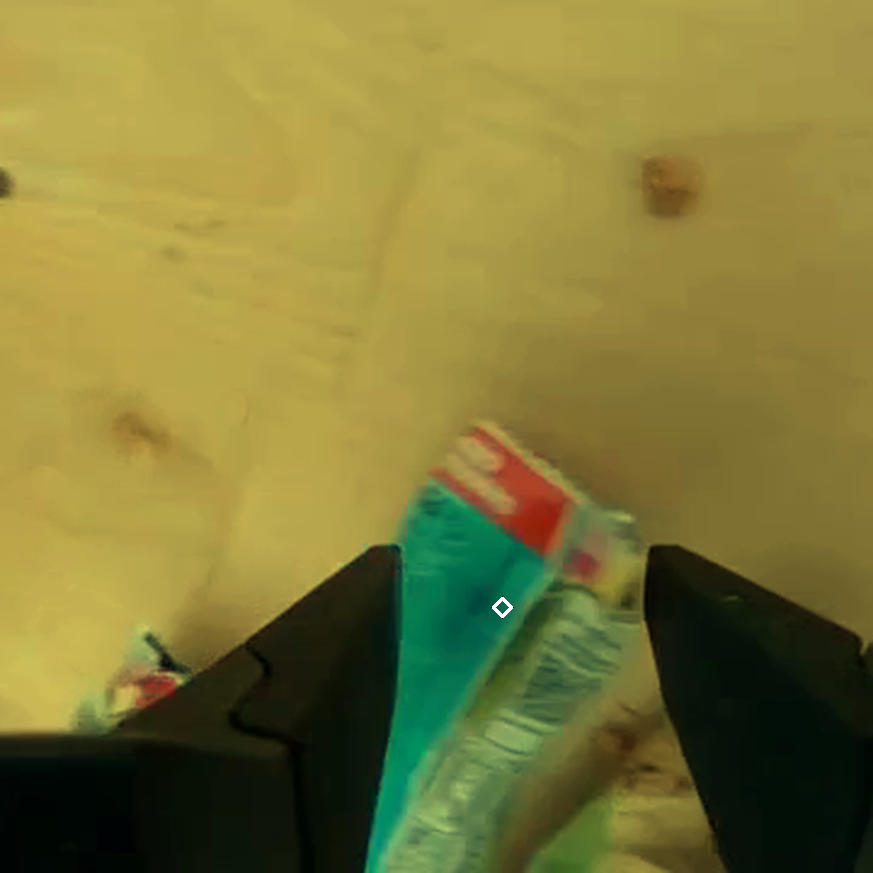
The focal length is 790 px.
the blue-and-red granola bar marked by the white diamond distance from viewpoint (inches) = 5
